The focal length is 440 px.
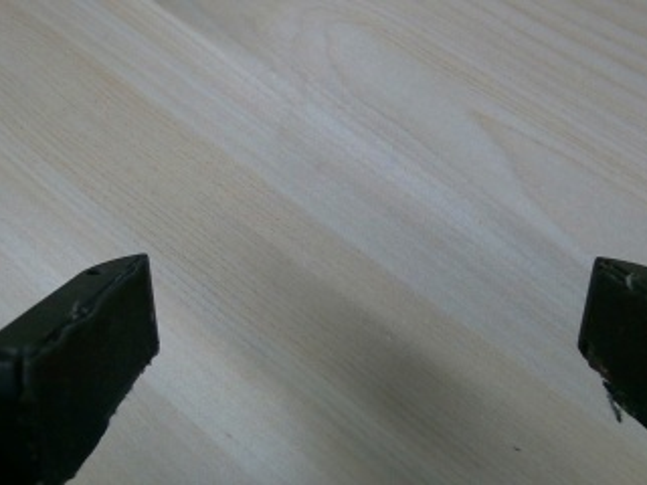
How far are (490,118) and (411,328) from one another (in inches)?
3.37

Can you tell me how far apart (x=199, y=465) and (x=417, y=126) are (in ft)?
0.468

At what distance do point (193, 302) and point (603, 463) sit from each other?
145mm

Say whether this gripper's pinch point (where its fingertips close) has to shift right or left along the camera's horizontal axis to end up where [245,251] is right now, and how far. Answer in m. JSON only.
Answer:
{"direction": "left", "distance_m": 0.038}

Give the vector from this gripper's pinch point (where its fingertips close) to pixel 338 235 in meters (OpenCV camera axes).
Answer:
(-0.005, -0.009, 0.047)

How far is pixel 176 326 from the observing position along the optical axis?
0.155 m

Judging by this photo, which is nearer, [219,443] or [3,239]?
[219,443]

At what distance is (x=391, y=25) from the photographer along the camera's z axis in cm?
17.9

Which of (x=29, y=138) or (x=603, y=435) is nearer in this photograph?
(x=603, y=435)

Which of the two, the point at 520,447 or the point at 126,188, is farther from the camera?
the point at 126,188

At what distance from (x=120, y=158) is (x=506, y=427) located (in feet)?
0.557

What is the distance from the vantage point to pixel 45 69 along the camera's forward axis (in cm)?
18.4

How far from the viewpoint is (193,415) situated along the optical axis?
0.484 ft

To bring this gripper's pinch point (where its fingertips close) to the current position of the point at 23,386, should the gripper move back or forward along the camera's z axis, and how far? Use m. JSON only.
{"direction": "back", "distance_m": 0.055}

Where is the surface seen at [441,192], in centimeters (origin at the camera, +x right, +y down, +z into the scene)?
(4.3, -1.8, 16.1)

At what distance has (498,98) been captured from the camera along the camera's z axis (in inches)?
6.64

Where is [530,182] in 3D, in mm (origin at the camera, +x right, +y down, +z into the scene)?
(76, -22, 160)

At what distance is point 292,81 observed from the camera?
6.91 inches

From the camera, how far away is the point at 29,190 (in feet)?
0.561

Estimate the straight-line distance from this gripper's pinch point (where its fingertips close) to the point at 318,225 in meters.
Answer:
0.052

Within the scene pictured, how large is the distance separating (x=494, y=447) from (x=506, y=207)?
0.082m

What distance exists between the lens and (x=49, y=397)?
6.2 cm

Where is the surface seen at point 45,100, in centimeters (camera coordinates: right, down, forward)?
(-11.4, -5.9, 18.1)

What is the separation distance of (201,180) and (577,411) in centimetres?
15.3

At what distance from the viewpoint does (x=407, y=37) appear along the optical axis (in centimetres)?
17.7
